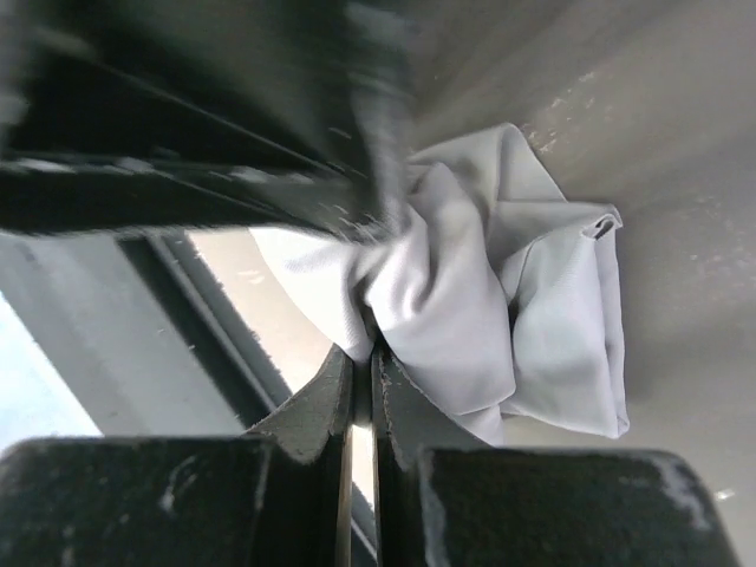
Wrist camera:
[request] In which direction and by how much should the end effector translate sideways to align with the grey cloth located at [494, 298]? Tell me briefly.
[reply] For the grey cloth: 0.033 m to the right.
